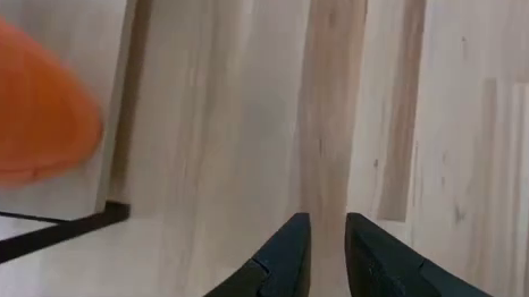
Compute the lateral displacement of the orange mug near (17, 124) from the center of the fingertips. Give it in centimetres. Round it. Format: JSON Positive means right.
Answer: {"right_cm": -13}
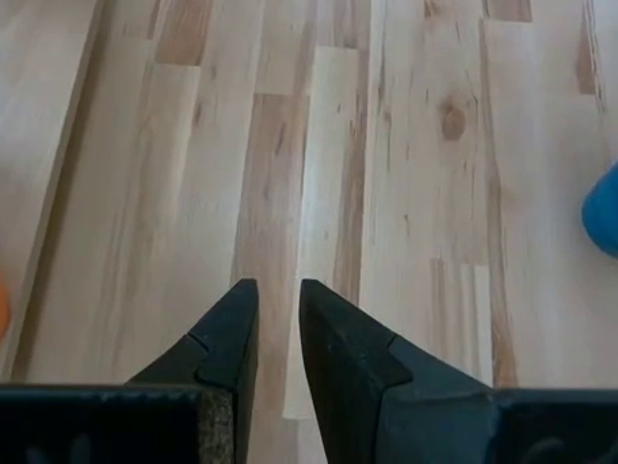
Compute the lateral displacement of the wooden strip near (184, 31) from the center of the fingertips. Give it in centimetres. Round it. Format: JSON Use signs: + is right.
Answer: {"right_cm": -6}
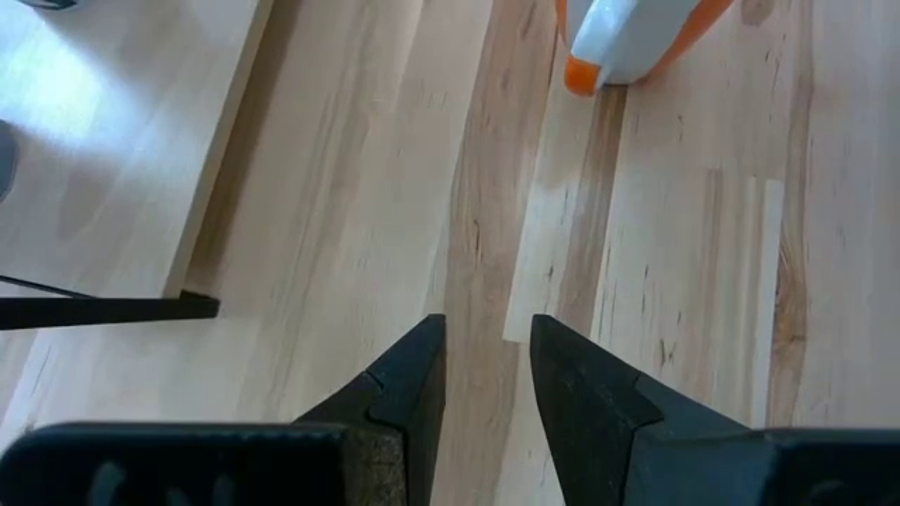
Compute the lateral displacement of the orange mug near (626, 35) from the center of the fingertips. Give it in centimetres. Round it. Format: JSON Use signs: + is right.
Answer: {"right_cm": 6}
